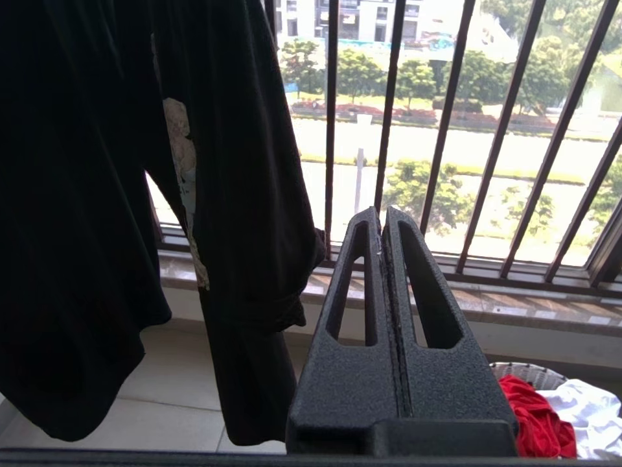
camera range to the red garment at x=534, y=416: 0.82 metres
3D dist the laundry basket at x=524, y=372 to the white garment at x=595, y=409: 0.15 metres
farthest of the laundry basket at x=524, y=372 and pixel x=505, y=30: the laundry basket at x=524, y=372
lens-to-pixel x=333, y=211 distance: 1.15 metres
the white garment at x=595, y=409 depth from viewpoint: 0.83 metres
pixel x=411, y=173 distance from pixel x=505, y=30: 0.36 metres
